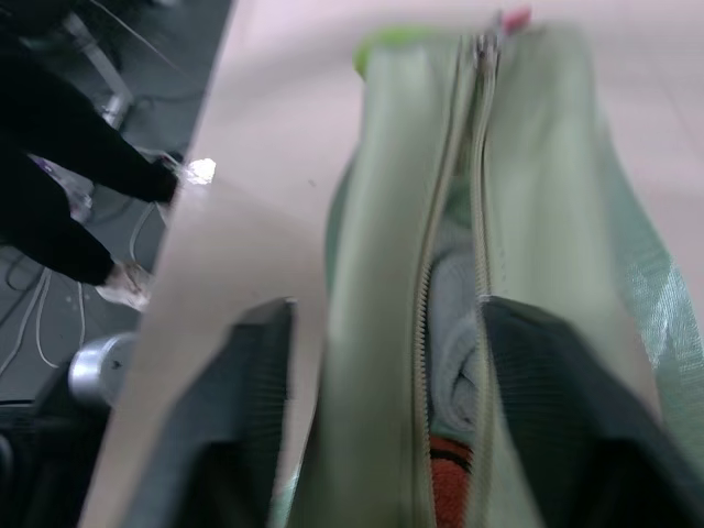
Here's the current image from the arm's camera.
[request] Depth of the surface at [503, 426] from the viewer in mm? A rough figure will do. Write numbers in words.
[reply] Eighty-four millimetres
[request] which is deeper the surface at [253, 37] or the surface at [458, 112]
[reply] The surface at [253, 37]
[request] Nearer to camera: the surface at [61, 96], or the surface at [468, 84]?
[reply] The surface at [468, 84]
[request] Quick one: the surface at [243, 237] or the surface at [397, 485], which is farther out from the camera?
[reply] The surface at [243, 237]
